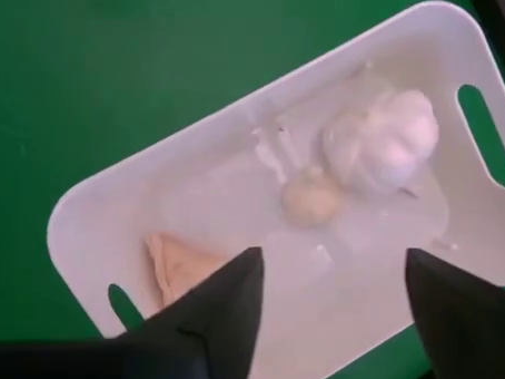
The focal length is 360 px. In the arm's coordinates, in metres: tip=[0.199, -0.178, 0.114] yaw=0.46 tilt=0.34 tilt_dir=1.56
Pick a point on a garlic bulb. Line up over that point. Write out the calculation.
Garlic bulb: pixel (382, 141)
Where the gripper would land: (287, 222)
Offset right in the image ≈ 0.042 m
Offset up in the image ≈ 0.045 m
Image right, in the arm's axes = (cos(yaw), sin(yaw)) = (cos(0.46), sin(0.46)) = (0.896, 0.444)
Image up, in the arm's axes = (-sin(yaw), cos(yaw)) = (-0.444, 0.896)
Move = offset right × image right + offset up × image up = 0.042 × (0.896, 0.444) + 0.045 × (-0.444, 0.896) = (0.018, 0.059) m
Target = tip + move = (0.199, -0.178) + (0.018, 0.059) = (0.217, -0.119) m
Distance to move = √(0.018² + 0.059²) = 0.062 m
Lined up already (within 0.02 m)? 0.062 ≥ 0.02, so no
